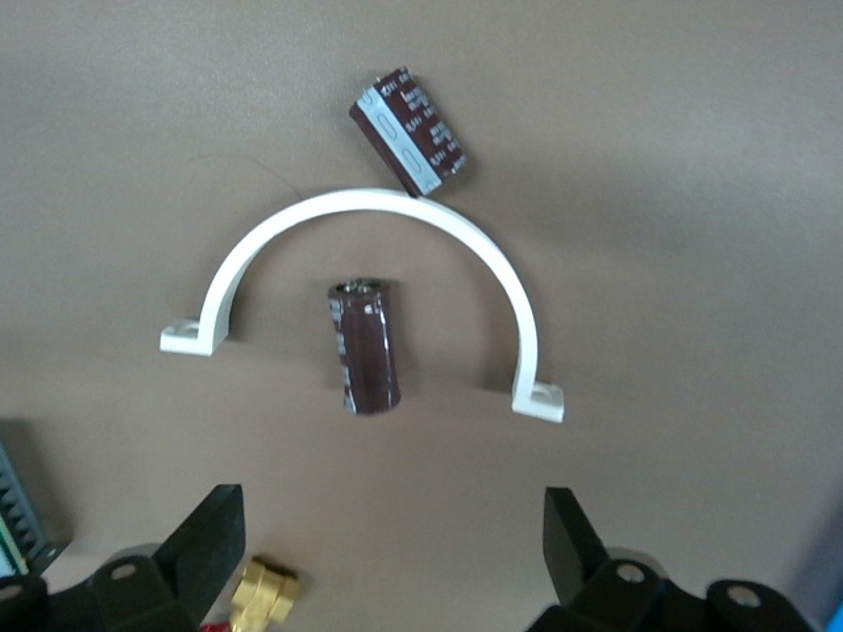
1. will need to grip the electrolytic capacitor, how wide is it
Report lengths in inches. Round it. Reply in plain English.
Side to side, the width of the electrolytic capacitor is about 1 inch.
